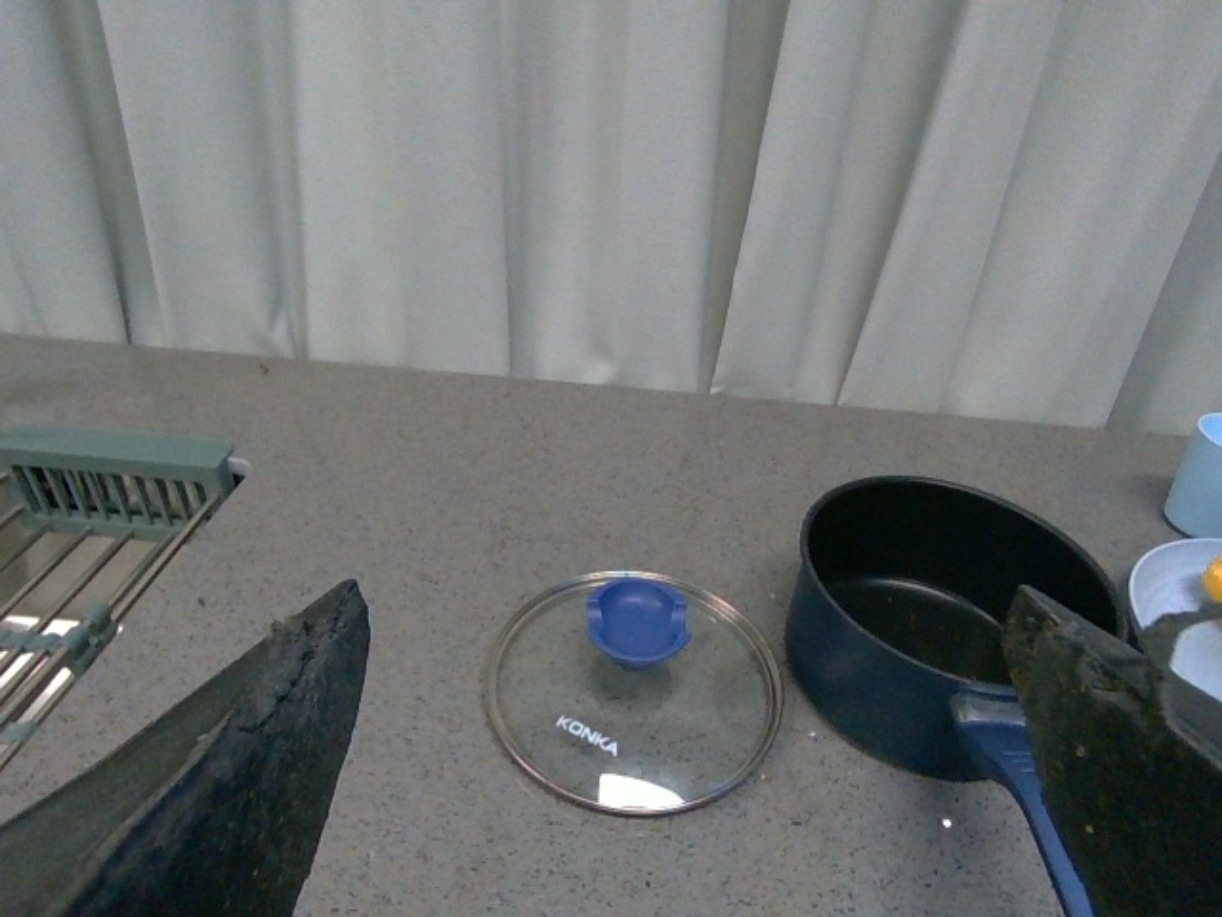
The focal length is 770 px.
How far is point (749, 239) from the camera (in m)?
0.643
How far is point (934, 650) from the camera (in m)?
0.476
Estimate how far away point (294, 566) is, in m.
0.512
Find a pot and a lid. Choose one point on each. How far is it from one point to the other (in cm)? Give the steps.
Pot: at (913, 562), depth ≈ 51.0 cm
Lid: at (634, 688), depth ≈ 43.9 cm
Difference in the image plane ≈ 20.0 cm
Depth difference = 51.0 - 43.9 = 7.1 cm
Straight-line distance = √(difference in the image plane² + depth difference²) = √(20.0² + 7.1²) = 21.2 cm
